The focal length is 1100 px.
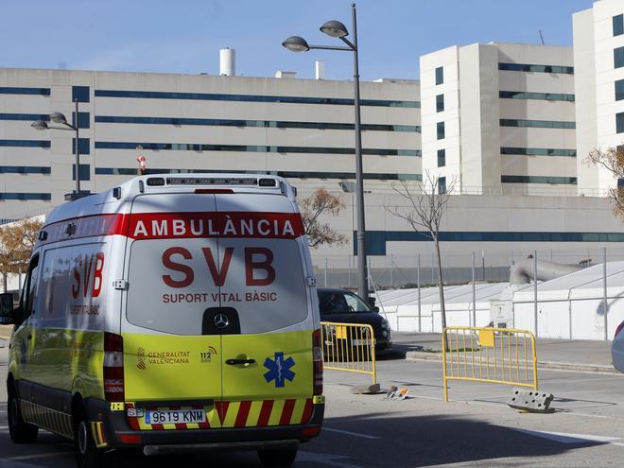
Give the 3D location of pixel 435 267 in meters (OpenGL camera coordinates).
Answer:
(7.31, -1.96, -65.18)

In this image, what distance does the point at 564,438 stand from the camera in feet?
39.1

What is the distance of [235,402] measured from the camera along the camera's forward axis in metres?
9.07

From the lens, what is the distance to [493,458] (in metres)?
10.5

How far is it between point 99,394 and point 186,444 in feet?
2.71

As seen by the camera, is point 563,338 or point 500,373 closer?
point 500,373

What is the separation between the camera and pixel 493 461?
10281mm

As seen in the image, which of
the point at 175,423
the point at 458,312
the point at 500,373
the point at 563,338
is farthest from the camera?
the point at 458,312

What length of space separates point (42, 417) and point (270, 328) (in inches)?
121

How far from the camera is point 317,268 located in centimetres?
6885

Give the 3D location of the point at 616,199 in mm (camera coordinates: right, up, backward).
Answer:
(8105, 930, -29391)

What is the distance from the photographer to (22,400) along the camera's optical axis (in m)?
11.8

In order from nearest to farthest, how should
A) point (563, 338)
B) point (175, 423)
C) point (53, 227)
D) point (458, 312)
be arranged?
point (175, 423) < point (53, 227) < point (563, 338) < point (458, 312)

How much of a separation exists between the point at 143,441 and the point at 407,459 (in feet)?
9.66

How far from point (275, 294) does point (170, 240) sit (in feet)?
3.32

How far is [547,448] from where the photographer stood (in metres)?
11.2

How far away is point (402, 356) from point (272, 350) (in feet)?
59.1

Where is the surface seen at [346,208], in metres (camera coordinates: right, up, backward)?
(2.51, 1.86, -79.92)

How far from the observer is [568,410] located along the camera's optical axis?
1462 cm

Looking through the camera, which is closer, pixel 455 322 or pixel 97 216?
pixel 97 216

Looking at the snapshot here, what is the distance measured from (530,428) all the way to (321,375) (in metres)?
4.24

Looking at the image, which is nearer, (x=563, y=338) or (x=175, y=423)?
(x=175, y=423)

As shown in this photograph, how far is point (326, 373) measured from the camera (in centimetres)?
2172
